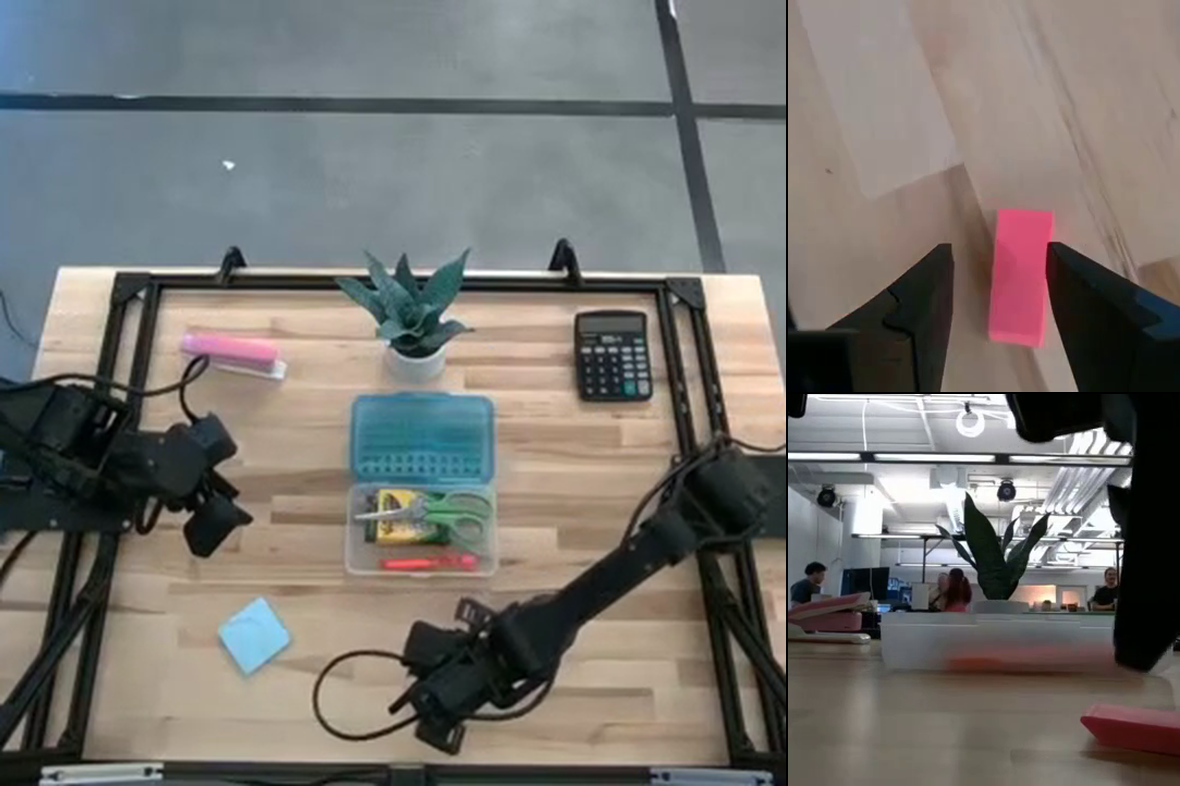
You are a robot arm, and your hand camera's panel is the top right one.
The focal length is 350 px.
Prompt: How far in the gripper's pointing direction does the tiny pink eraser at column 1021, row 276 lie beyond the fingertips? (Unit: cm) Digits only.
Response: 0.8

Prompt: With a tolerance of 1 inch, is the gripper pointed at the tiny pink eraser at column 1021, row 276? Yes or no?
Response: Yes.

